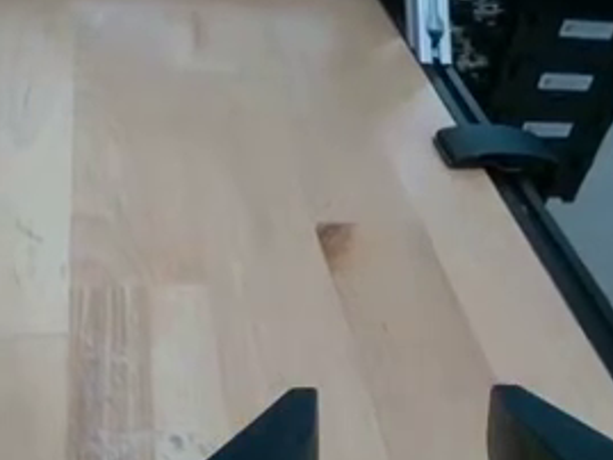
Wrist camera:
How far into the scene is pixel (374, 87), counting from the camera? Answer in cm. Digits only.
39.7
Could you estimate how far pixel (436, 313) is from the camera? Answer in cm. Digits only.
27.1
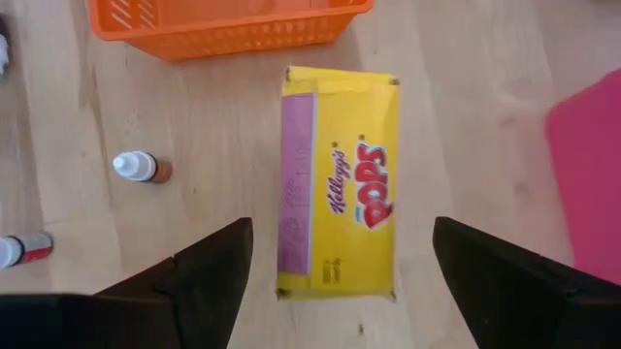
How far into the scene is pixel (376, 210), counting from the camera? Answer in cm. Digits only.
9.3
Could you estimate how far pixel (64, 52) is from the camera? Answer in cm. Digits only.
22.0
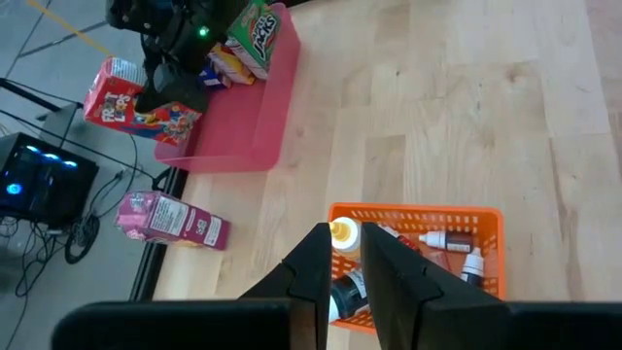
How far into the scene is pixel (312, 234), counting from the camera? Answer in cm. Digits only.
9.3
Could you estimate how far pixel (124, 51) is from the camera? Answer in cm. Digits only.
275.3
